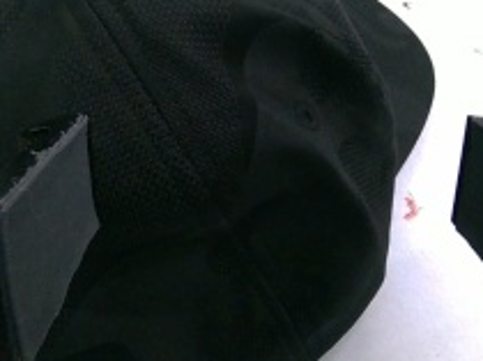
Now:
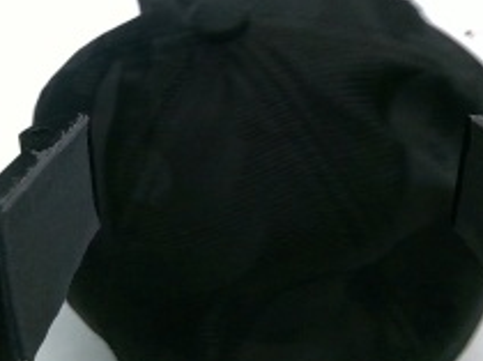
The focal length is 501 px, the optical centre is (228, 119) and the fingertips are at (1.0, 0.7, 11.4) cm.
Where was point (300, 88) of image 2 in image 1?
[132, 30]
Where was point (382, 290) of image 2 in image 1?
[242, 261]
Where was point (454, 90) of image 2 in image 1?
[324, 44]
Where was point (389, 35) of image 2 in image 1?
out of view
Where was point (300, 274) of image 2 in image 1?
[133, 238]
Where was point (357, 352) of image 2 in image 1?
[216, 327]
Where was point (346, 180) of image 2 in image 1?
[180, 135]
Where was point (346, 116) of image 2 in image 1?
[185, 64]
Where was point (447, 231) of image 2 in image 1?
[315, 199]
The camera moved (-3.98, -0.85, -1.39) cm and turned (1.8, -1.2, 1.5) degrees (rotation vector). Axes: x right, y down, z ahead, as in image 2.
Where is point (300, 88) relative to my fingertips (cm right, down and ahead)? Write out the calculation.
Same point in image 1: (132, 30)
Lens distortion: small
Corrected for the turn = (132, 30) rotated by (-1.8, 1.2, -1.5) degrees = (141, 49)
Disparity in x = 141 - 300 = -159 px
Pixels from centre = 141 - 228 = -87 px
Depth = (focal length × move right - pixels from centre × move ahead) / disparity = (501 × (-3.98) - (-87) × (-1.39)) / (-159) = (-1993.98 - 120.93) / (-159) = -2114.91 / (-159) = 13.3 cm
Right of the camera = (x - centre x) × depth / focal length = (300 - 228) × 13.3 / 501 = 1.9 cm
Down from the camera = (y - centre y) × depth / focal length = (88 - 119) × 13.3 / 501 = -0.8 cm
From the fingertips = (right, down, depth) - fingertips = (1.9, -0.8, 13.3) - (1.0, 0.7, 11.4) = (0.9, -1.5, 1.9) cm
Between the fingers? no
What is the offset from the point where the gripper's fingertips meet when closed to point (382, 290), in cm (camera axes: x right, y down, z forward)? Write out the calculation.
Same point in image 1: (242, 261)
Lens distortion: small
Corrected for the turn = (242, 261) rotated by (-1.8, 1.2, -1.5) degrees = (257, 278)
Disparity in x = 257 - 382 = -125 px
Pixels from centre = 257 - 228 = 29 px
Depth = (focal length × move right - pixels from centre × move ahead) / disparity = (501 × (-3.98) - 29 × (-1.39)) / (-125) = (-1993.98 - (-40.31)) / (-125) = -1953.67 / (-125) = 15.6 cm
Right of the camera = (x - centre x) × depth / focal length = (382 - 228) × 15.6 / 501 = 4.8 cm
Down from the camera = (y - centre y) × depth / focal length = (290 - 119) × 15.6 / 501 = 5.3 cm
From the fingertips = (right, down, depth) - fingertips = (4.8, 5.3, 15.6) - (1.0, 0.7, 11.4) = (3.8, 4.6, 4.2) cm
Between the fingers? no
